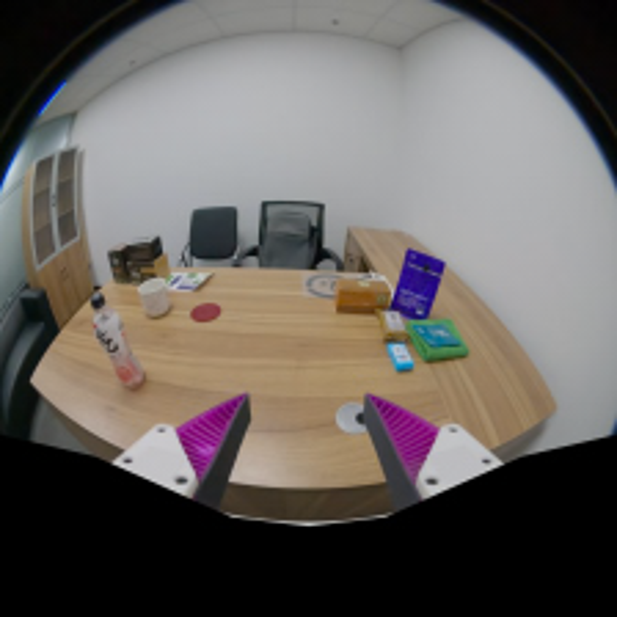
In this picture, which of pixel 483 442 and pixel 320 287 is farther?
pixel 320 287

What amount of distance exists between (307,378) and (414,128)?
1.806 m

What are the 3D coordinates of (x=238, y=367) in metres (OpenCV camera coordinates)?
(-0.148, 0.126, 0.481)

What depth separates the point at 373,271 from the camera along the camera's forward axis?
0.995 metres

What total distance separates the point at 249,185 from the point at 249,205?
0.161m

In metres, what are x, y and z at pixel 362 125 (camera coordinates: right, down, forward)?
(0.416, -1.423, 1.439)

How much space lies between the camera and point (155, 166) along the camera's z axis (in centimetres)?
147.6

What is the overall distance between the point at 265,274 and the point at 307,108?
1.486 m

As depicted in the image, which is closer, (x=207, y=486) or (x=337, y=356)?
(x=207, y=486)

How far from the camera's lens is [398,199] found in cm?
174.9

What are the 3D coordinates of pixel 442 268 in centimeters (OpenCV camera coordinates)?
(36.4, -10.7, 58.2)

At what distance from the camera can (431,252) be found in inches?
50.12

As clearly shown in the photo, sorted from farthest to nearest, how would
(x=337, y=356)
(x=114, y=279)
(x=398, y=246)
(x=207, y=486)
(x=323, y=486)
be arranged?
1. (x=398, y=246)
2. (x=114, y=279)
3. (x=337, y=356)
4. (x=323, y=486)
5. (x=207, y=486)

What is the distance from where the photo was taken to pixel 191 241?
160.4cm

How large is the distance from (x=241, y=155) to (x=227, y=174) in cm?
19.2

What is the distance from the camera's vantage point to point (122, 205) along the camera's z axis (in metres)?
1.600

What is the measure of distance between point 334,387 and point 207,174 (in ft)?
6.196

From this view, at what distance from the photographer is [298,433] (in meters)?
0.363

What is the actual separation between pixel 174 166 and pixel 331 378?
2.050 metres

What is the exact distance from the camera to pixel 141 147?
1.338 meters

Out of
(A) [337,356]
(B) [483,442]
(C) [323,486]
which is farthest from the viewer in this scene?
(A) [337,356]

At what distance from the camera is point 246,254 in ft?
4.595
